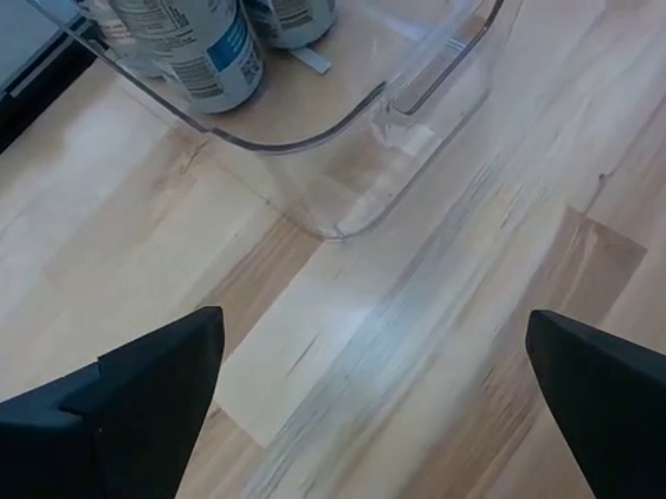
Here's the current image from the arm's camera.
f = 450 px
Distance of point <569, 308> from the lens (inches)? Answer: 8 in
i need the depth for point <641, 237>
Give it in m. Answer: 0.21 m
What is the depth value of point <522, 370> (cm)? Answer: 20 cm
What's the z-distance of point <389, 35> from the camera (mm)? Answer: 283 mm
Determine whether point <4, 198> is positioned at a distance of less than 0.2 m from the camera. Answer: Nope
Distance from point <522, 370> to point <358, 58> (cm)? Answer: 20 cm
